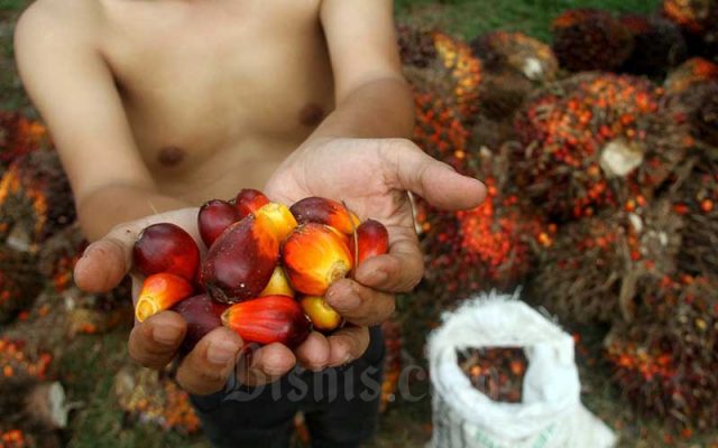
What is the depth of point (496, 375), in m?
2.467
